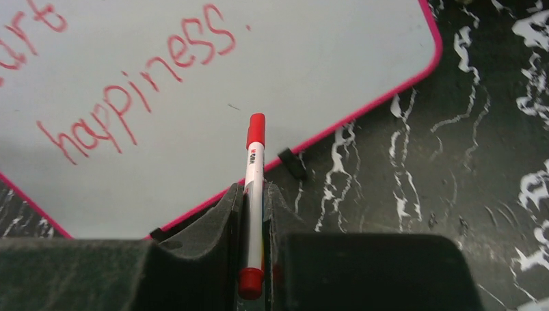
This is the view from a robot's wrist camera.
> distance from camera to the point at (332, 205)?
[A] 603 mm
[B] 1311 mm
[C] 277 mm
C
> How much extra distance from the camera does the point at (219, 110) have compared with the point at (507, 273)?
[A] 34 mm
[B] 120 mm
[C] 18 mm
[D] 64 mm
D
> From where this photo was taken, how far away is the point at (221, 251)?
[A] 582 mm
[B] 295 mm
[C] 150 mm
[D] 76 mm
D
